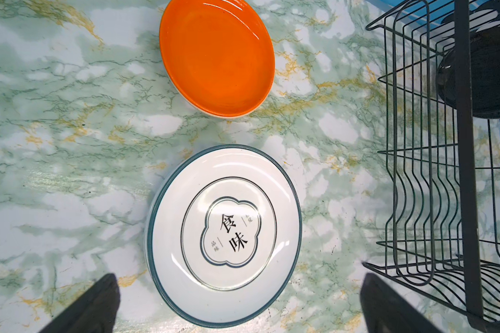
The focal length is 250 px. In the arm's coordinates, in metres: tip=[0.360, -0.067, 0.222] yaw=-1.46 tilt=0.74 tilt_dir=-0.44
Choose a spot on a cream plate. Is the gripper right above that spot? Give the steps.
Cream plate: pixel (224, 222)
Spot straight below the gripper: (160, 224)
Offset right in the image ≈ 0.072 m
Offset up in the image ≈ -0.003 m
Image right, in the arm's axes = (cos(yaw), sin(yaw)) = (cos(-1.46), sin(-1.46)) = (0.111, -0.994)
Image up, in the arm's axes = (-sin(yaw), cos(yaw)) = (0.994, 0.111)
Move = offset right * image right + offset up * image up = 0.072 * (0.111, -0.994) + (-0.003) * (0.994, 0.111) = (0.005, -0.072) m
Goal = tip + move = (0.360, -0.067) + (0.005, -0.072) = (0.365, -0.139) m
Length of the move = sqrt(0.005^2 + (-0.072)^2) = 0.072 m
Lined up (within 0.02 m)? 0.072 >= 0.02, so no
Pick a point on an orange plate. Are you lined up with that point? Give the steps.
Orange plate: pixel (214, 37)
Spot straight below the gripper: (160, 224)
Offset right in the image ≈ 0.062 m
Offset up in the image ≈ 0.212 m
Image right, in the arm's axes = (cos(yaw), sin(yaw)) = (cos(-1.46), sin(-1.46)) = (0.111, -0.994)
Image up, in the arm's axes = (-sin(yaw), cos(yaw)) = (0.994, 0.111)
Move = offset right * image right + offset up * image up = 0.062 * (0.111, -0.994) + 0.212 * (0.994, 0.111) = (0.218, -0.038) m
Goal = tip + move = (0.360, -0.067) + (0.218, -0.038) = (0.578, -0.105) m
Length of the move = sqrt(0.218^2 + (-0.038)^2) = 0.221 m
Lined up (within 0.02 m)? 0.221 >= 0.02, so no
